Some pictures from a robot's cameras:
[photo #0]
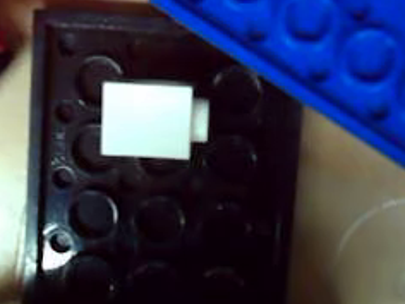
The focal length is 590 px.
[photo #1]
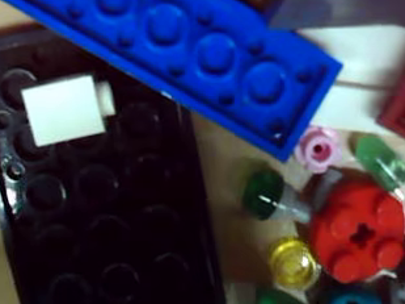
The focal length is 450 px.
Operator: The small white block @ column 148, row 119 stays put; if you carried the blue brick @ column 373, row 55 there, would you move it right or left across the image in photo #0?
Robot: left
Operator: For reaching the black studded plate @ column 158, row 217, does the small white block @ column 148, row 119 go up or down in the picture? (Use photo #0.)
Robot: down
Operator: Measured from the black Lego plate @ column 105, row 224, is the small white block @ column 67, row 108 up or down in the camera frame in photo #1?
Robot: up
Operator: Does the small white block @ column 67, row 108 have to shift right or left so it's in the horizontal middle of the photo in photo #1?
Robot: right
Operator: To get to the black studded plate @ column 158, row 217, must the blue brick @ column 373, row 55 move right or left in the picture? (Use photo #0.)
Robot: left
